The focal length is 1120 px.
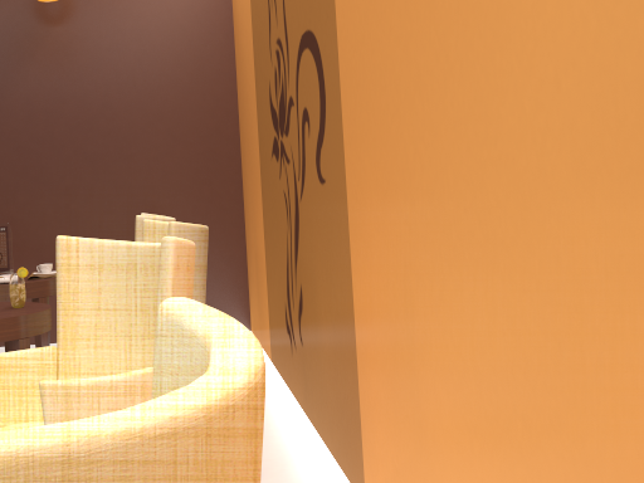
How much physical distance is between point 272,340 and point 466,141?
177 inches

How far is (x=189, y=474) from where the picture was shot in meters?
0.78

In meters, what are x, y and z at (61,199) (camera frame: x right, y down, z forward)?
(-1.89, -0.30, 7.96)

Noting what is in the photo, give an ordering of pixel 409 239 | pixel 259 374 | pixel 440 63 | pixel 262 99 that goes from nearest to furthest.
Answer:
1. pixel 259 374
2. pixel 440 63
3. pixel 409 239
4. pixel 262 99

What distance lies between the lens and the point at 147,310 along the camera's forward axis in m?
3.35

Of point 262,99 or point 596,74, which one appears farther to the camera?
point 262,99

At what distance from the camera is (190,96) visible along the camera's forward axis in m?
8.09

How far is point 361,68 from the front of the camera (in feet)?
10.5

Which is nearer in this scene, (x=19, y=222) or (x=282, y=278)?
(x=282, y=278)

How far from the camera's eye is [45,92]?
25.9ft

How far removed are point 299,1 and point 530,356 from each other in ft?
9.15

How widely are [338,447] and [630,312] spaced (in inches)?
109

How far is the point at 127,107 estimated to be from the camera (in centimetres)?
802

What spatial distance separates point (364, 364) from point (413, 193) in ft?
3.20

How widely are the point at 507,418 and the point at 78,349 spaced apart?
1744 mm

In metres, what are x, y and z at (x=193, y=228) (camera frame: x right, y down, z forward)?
(-0.53, -0.05, 4.62)

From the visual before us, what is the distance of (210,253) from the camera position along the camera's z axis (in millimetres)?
8162

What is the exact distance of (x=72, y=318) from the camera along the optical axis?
3442 mm

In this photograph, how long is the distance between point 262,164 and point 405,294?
12.4 ft

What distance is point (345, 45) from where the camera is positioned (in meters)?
3.45

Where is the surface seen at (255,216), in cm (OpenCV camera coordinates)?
(-43, -16, 719)

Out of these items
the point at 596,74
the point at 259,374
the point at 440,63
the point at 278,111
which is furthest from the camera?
the point at 278,111

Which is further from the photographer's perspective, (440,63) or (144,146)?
(144,146)
